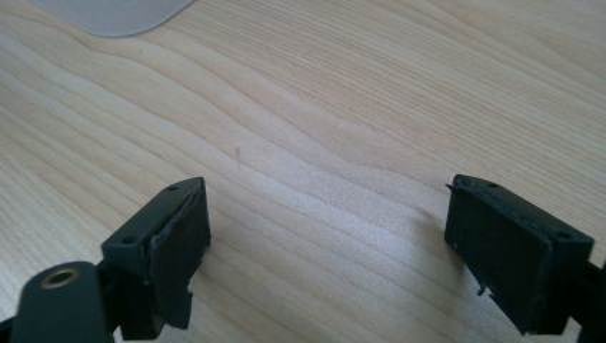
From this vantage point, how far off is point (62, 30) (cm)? 15.2cm
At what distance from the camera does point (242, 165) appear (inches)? 4.5in
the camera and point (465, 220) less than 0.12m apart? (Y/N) Y
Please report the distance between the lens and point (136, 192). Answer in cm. 10.9cm
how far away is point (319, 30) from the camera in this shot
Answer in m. 0.153m
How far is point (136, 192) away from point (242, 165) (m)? 0.038m
